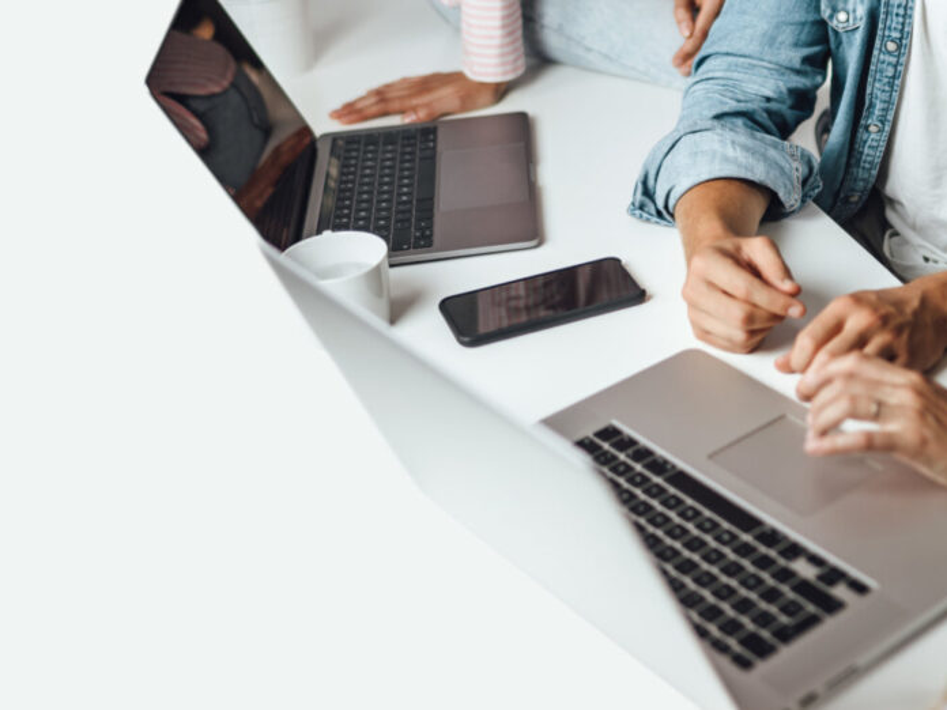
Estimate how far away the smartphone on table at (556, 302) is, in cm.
129.6
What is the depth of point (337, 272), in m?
1.262
